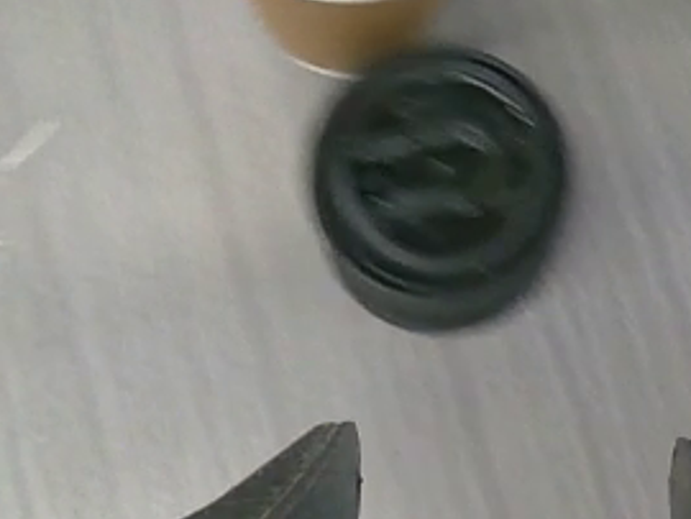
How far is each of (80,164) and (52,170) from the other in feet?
0.03

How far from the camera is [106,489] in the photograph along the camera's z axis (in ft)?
1.20

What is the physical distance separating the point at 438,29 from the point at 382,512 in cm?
18.6

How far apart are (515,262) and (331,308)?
78mm

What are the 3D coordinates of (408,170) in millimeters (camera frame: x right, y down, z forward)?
(21, -29, 330)

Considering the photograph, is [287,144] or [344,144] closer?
[344,144]

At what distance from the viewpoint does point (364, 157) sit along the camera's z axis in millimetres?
329

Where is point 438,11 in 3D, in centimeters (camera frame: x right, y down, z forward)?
(3.7, -9.5, 39.2)

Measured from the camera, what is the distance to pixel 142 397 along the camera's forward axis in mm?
371

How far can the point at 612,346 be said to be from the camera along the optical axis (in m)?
0.36

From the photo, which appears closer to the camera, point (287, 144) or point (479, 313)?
point (479, 313)

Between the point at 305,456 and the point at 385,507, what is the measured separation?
0.23 meters

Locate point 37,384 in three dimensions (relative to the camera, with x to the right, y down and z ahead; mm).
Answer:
(-107, 45, 375)

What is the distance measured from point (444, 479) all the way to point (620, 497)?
0.214 feet

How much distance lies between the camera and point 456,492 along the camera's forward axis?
0.36 metres

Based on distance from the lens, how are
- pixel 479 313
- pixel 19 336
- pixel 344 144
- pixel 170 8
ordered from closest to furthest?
pixel 344 144 < pixel 479 313 < pixel 19 336 < pixel 170 8

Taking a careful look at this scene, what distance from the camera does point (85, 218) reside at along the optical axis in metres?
0.39

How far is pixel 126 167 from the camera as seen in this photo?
0.39m

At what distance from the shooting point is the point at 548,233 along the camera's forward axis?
333 mm

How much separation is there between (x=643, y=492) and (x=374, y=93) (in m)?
0.17

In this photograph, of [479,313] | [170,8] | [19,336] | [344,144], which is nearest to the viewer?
[344,144]

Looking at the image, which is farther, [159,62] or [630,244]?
[159,62]

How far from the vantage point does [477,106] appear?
332mm
